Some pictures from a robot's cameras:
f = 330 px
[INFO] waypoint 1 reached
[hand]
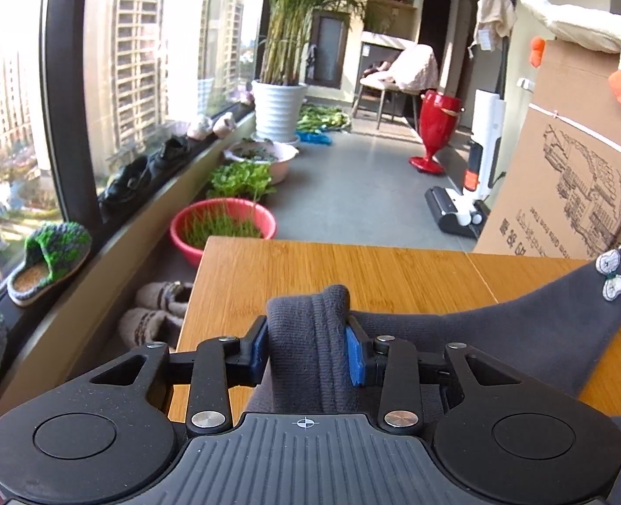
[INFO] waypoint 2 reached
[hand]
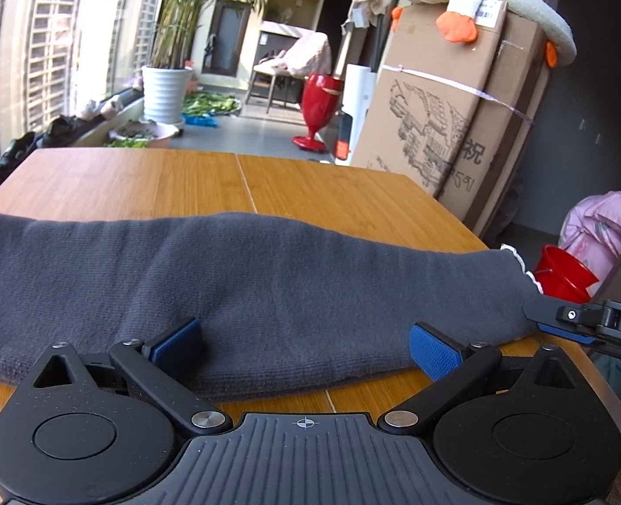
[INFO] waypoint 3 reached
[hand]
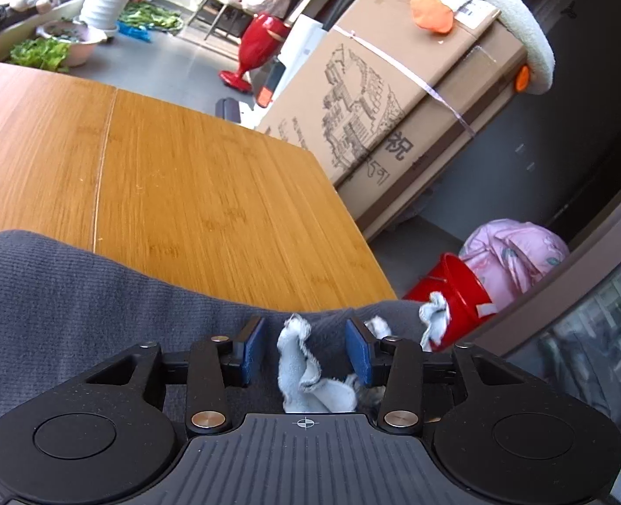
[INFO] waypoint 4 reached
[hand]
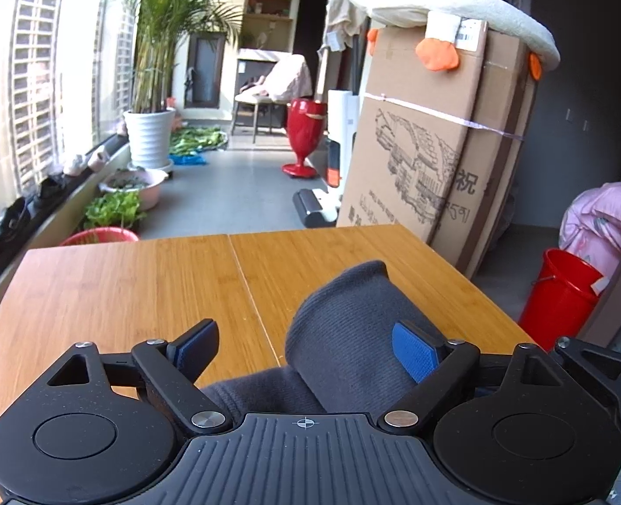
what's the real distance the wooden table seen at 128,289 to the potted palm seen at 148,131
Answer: 5.6ft
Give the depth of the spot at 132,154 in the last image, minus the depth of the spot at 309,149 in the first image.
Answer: -1.1ft
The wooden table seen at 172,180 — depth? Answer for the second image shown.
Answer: 1.0ft
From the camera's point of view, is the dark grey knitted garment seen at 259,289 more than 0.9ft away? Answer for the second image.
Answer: no
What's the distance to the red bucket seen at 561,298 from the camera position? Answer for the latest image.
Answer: 2.7ft
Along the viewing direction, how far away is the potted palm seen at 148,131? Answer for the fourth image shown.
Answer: 5.4ft
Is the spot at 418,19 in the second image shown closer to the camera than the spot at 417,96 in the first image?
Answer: yes
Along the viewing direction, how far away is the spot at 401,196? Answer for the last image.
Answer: 2.3ft
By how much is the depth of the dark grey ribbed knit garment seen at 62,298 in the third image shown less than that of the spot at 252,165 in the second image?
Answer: 0.8ft
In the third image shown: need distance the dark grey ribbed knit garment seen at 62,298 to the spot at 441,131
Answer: 1.9ft
